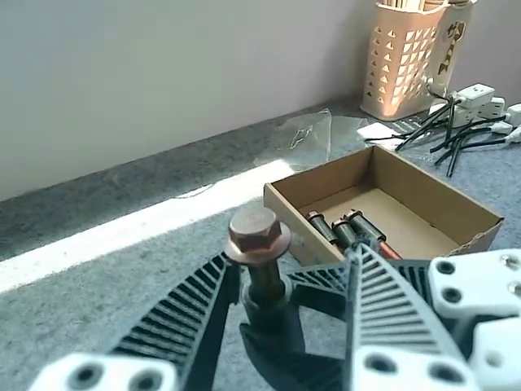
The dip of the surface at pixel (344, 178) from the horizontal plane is 89°.
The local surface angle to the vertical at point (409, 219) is 89°.
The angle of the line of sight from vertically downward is 52°.
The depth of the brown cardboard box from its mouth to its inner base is 5.1 centimetres.
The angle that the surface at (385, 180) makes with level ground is 88°.
